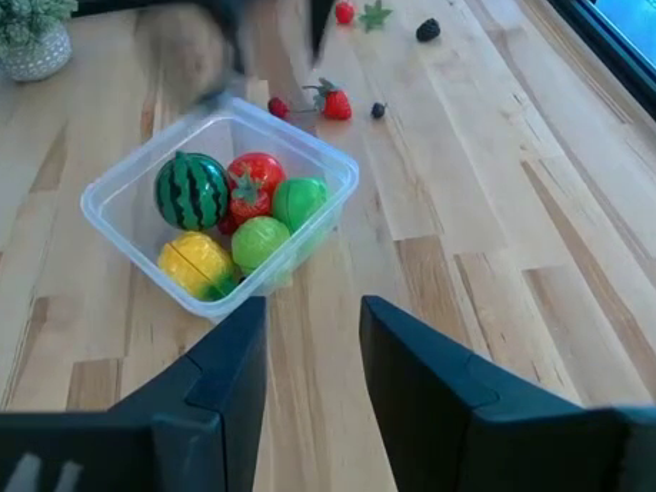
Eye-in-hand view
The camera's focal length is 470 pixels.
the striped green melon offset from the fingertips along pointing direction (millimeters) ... 267
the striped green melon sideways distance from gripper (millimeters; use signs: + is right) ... -79
